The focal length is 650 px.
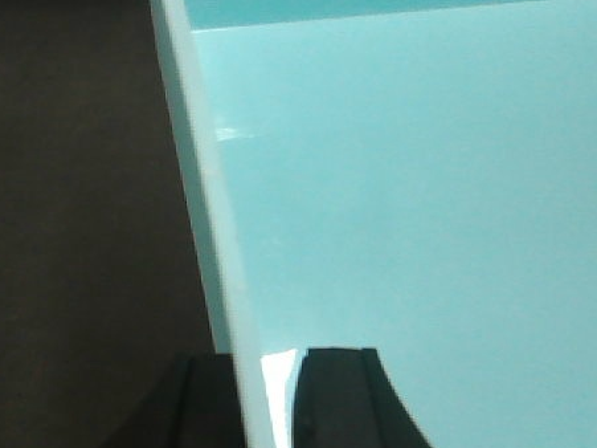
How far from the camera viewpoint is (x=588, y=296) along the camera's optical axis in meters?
0.227

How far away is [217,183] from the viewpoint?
0.379 ft

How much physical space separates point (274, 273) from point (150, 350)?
0.344 metres

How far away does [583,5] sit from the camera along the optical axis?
10.57 inches

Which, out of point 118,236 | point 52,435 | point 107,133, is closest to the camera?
point 52,435

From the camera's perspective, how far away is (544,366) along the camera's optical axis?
21.4 cm

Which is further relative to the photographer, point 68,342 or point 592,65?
point 68,342

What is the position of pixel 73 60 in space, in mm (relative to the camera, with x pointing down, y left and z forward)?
(-192, 264, 755)

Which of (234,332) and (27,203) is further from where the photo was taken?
(27,203)

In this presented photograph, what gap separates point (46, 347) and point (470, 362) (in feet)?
1.305

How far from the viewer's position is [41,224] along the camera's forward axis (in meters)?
0.593

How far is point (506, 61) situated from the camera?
248 millimetres

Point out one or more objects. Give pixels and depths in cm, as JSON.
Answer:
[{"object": "pale cyan plastic tub", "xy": [453, 248], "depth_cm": 22.1}, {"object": "matte black conveyor belt", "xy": [17, 180], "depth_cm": 62.5}]

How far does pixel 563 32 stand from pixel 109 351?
1.318 feet

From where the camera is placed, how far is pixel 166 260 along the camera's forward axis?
1.914 ft

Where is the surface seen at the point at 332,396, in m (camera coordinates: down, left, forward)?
(0.024, -0.005, 0.091)

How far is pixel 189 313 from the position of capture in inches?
21.58

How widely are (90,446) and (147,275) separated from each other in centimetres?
15.4
